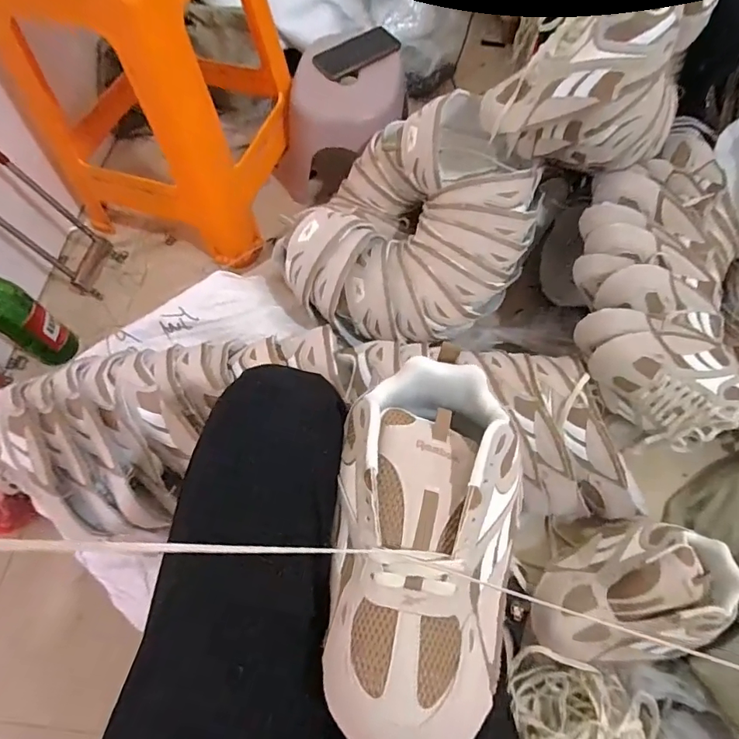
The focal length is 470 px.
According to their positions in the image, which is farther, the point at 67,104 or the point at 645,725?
the point at 67,104

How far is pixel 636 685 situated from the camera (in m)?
0.59

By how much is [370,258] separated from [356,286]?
0.149 feet

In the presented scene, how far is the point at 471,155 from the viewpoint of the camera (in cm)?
77.6

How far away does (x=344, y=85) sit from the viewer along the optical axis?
0.87 m

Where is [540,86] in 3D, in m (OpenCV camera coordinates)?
(0.216, -0.357, 0.592)

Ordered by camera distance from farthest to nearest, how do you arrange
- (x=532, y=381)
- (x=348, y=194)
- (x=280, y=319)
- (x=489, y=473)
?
(x=348, y=194)
(x=280, y=319)
(x=532, y=381)
(x=489, y=473)

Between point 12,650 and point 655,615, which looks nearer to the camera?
point 655,615

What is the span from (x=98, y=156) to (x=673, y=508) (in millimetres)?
1232

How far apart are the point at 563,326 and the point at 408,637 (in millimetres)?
649

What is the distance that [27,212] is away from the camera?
0.86 metres

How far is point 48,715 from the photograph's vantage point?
619mm

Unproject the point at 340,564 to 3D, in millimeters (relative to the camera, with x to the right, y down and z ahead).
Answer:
(-19, 131, 314)

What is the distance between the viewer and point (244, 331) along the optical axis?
0.72m

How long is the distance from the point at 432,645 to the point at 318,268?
49.5cm

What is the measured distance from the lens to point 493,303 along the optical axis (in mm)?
756

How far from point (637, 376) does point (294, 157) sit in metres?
0.71

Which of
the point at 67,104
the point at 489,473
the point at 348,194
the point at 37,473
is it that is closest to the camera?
the point at 489,473

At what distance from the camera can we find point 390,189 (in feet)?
2.54

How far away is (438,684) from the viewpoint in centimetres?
26.8

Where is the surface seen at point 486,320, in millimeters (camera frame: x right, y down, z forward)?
(210, -89, 844)

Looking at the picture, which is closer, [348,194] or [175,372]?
[175,372]

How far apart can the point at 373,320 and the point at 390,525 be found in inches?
16.37
